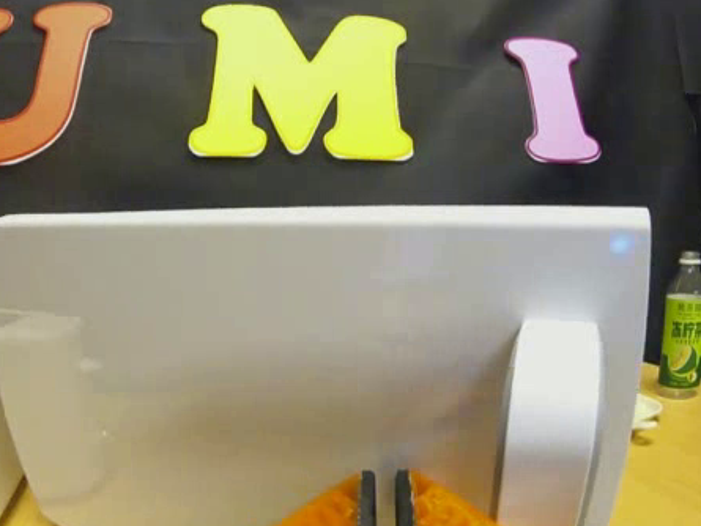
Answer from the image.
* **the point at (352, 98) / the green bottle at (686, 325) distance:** 60 centimetres
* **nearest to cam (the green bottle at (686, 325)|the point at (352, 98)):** the green bottle at (686, 325)
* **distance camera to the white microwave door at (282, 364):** 16 centimetres
